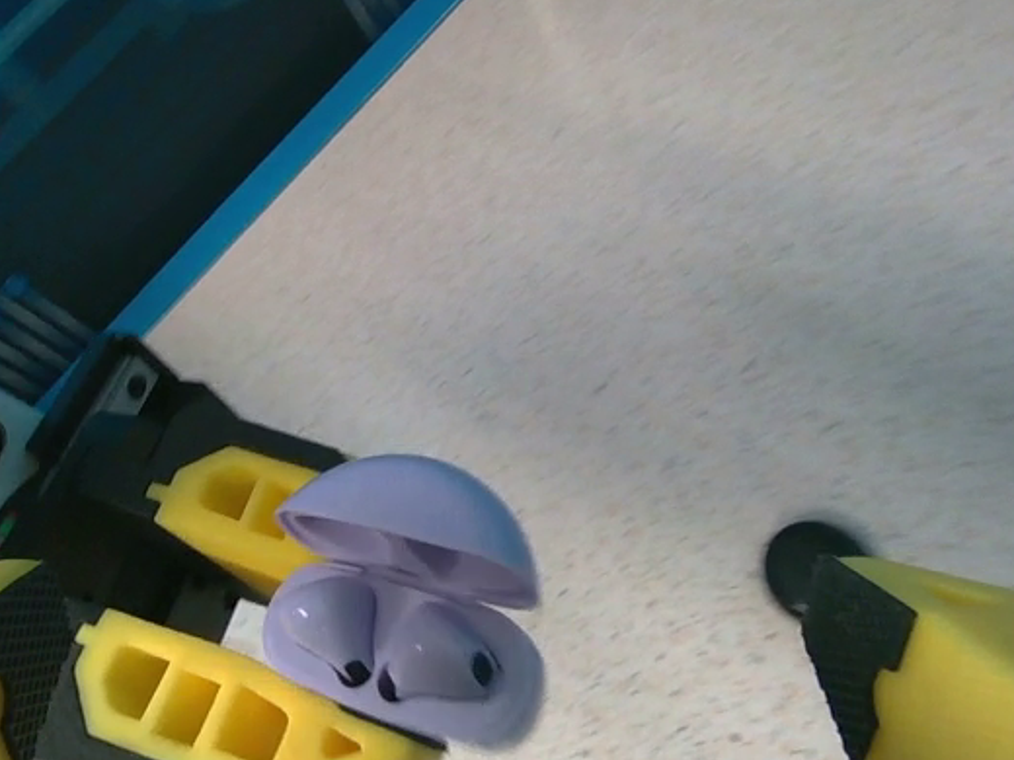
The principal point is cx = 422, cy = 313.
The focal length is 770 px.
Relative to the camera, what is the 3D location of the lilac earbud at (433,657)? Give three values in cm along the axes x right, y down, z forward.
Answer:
0.2, 5.2, 11.5
